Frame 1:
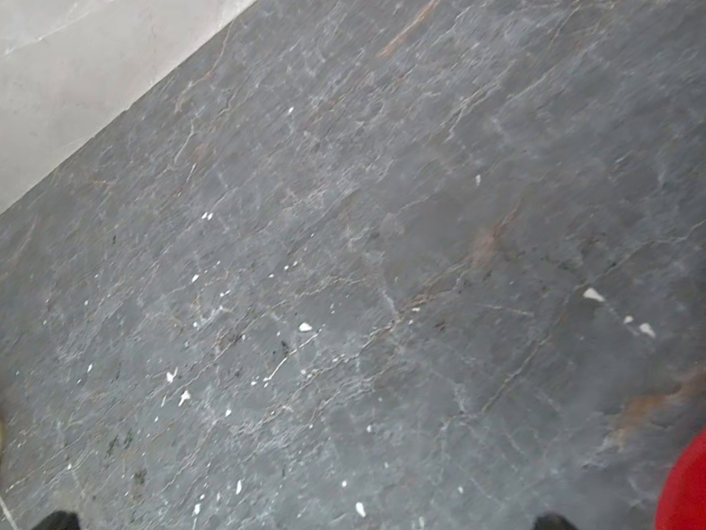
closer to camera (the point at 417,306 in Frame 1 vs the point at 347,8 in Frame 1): The point at 417,306 in Frame 1.
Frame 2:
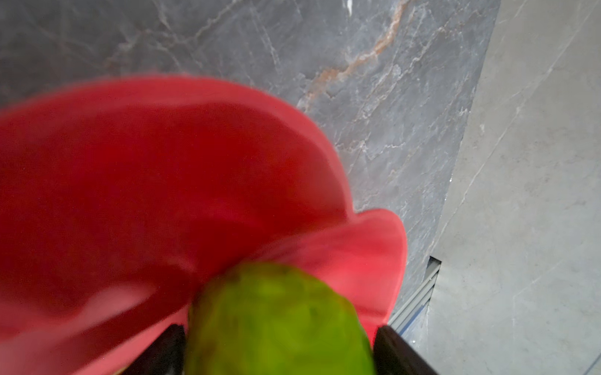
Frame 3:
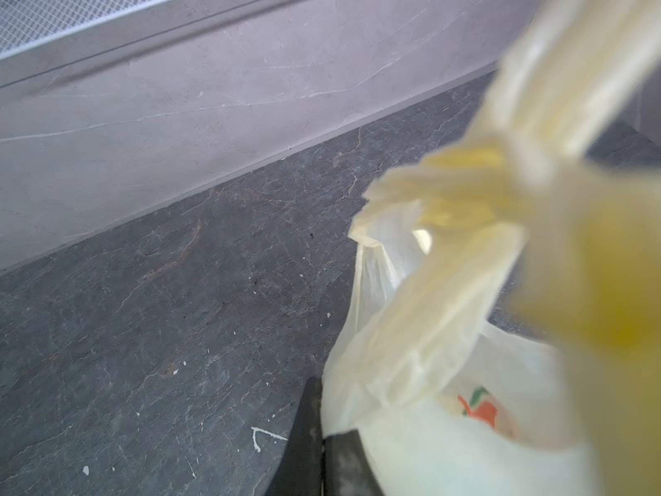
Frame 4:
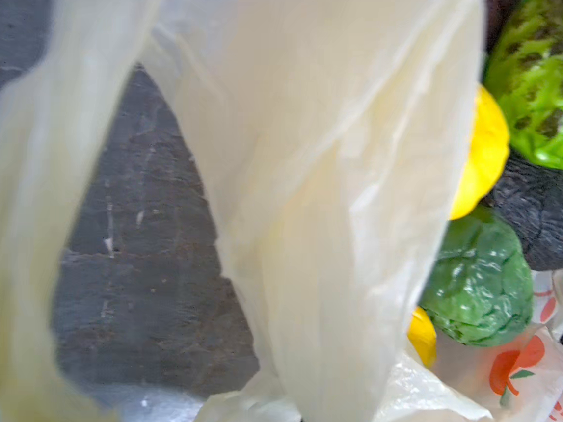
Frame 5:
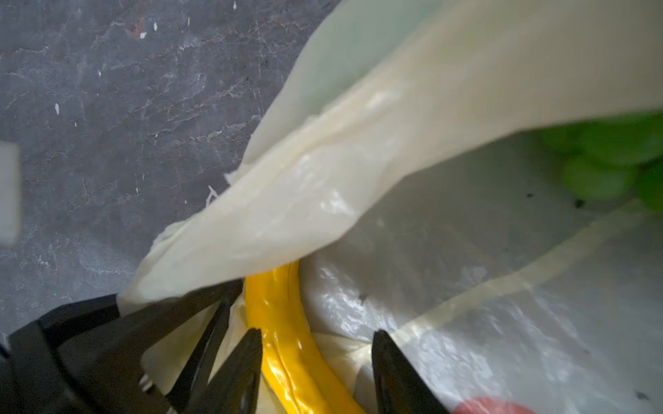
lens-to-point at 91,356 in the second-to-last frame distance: 12 cm.
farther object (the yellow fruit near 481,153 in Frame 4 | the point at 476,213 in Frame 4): The point at 476,213 in Frame 4.
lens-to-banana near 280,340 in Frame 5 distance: 12 cm.
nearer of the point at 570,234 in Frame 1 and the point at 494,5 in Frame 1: The point at 570,234 in Frame 1.
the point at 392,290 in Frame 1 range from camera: 28 cm.
